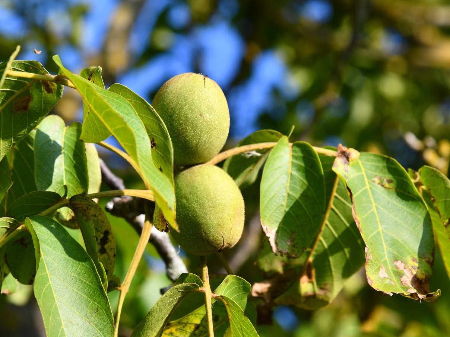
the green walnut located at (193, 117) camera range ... 0.413m
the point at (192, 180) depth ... 0.407m
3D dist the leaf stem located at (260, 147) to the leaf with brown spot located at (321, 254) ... 0.084m
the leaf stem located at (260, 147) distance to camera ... 0.434m
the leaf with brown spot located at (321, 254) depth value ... 0.468m
